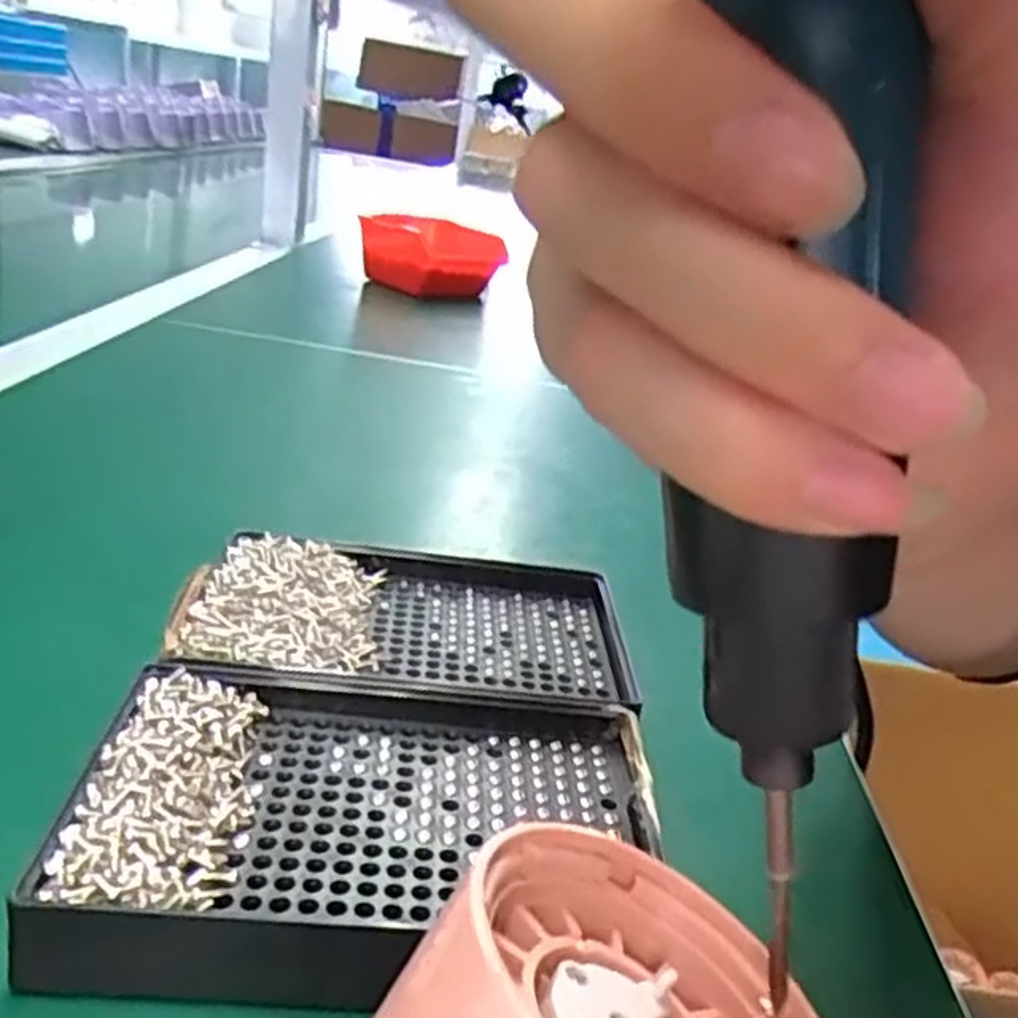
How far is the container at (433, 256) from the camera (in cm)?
96.3
